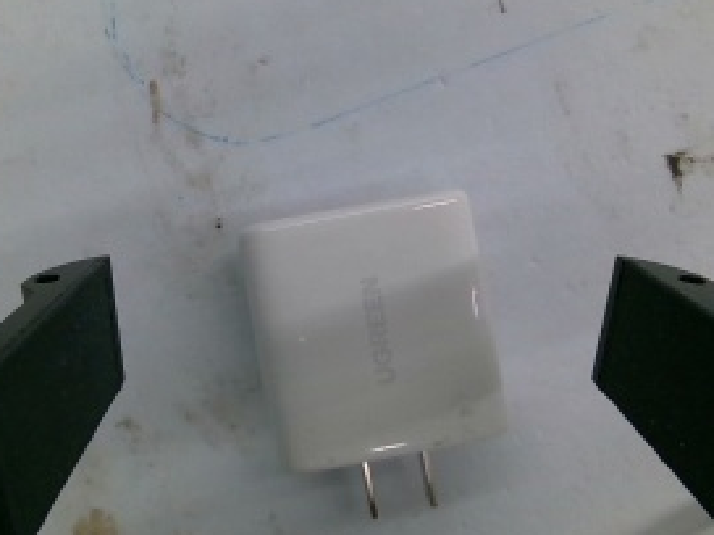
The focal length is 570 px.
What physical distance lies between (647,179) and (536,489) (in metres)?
0.079

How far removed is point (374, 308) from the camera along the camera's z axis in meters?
0.110

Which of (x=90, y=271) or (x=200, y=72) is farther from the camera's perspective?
(x=200, y=72)

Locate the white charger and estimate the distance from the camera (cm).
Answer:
[374, 350], 11.0 cm

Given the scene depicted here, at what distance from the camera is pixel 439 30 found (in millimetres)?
141

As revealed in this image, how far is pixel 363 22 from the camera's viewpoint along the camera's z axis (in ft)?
0.457

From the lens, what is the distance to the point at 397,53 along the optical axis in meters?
0.140

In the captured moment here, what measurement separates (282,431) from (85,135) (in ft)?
0.277

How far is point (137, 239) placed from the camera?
0.132 m

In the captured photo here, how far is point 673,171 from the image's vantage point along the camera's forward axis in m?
0.145

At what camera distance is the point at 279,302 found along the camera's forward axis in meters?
0.109

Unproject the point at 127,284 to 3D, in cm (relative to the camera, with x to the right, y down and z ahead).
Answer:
(-5.5, 0.4, 13.2)

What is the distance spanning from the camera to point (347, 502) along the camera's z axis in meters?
0.135

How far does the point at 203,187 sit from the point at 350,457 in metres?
0.071

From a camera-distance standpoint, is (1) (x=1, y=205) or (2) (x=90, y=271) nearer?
(2) (x=90, y=271)

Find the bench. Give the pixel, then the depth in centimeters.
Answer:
[303,82], 13.7 centimeters

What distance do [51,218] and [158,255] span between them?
0.027m

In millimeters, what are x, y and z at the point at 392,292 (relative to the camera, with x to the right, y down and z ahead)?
(6, 5, 111)
